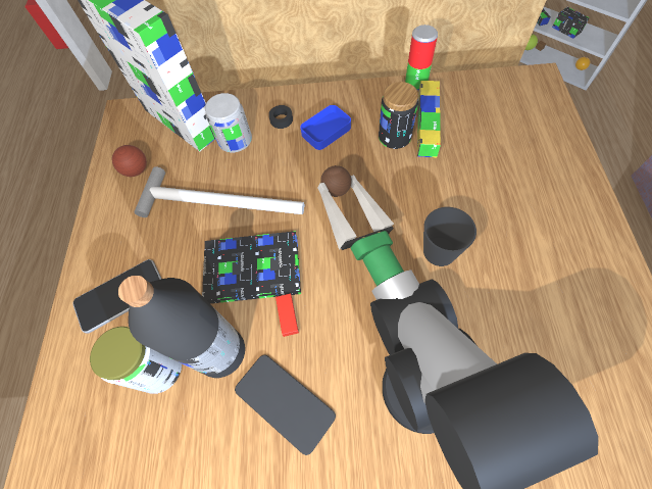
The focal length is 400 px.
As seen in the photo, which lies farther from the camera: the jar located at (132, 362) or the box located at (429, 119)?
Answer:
box
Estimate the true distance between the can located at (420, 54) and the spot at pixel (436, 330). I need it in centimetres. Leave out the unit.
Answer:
62.3
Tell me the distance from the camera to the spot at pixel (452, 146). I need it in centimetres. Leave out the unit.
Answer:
86.5
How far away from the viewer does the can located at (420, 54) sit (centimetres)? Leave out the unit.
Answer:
85.6
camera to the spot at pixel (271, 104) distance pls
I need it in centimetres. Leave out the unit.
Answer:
95.2
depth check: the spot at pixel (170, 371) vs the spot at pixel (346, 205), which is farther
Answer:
spot at pixel (346, 205)
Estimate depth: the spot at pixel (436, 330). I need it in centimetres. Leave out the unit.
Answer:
50.9
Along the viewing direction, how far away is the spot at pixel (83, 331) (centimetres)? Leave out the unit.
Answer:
71.8
